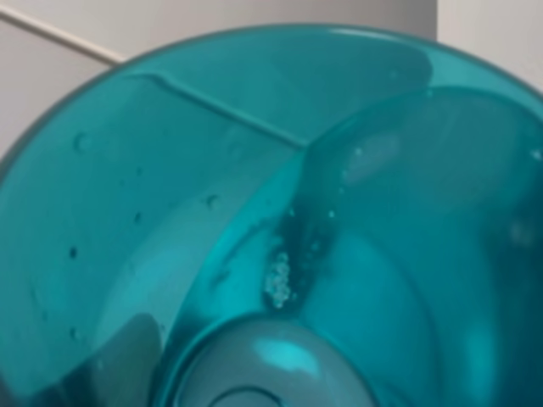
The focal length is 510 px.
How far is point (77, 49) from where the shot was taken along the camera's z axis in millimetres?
275

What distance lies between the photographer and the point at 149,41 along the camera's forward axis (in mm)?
297

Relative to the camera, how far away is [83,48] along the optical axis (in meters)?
0.276

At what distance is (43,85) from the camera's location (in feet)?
0.861

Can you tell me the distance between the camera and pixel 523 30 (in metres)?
0.256

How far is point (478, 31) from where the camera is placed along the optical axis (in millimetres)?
274
